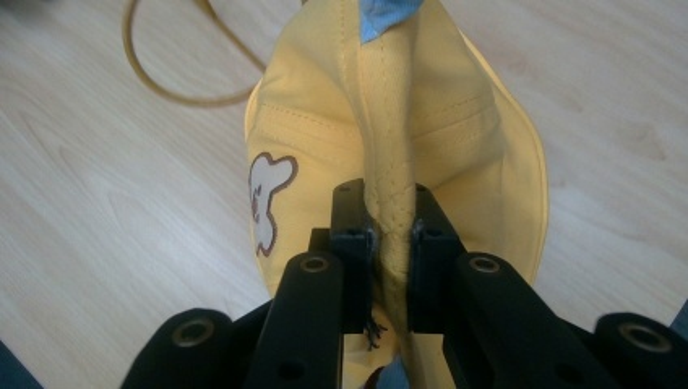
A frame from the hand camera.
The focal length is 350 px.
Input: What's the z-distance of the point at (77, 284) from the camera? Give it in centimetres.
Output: 26.3 centimetres
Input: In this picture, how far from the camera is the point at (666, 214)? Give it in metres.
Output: 0.253 metres
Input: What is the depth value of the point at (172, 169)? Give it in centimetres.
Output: 27.7 centimetres
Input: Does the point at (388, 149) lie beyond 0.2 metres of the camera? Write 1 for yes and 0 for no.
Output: 0
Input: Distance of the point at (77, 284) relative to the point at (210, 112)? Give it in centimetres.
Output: 16.4 centimetres
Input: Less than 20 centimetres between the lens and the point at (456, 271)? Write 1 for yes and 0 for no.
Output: 1
